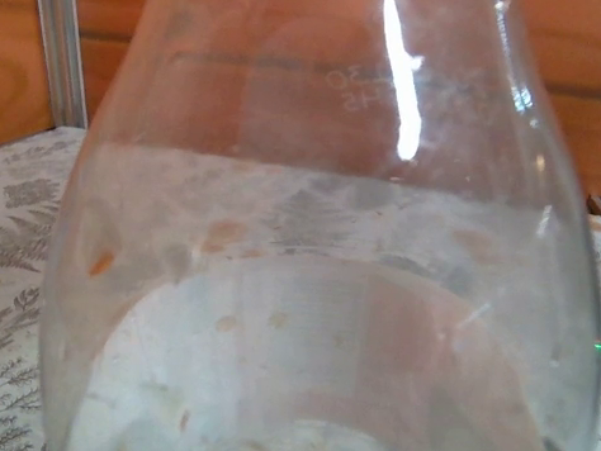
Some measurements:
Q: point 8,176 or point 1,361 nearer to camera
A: point 1,361
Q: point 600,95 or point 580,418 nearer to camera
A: point 580,418
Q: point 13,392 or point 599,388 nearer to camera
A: point 13,392
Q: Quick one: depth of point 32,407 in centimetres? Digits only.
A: 25
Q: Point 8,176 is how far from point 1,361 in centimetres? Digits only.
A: 31
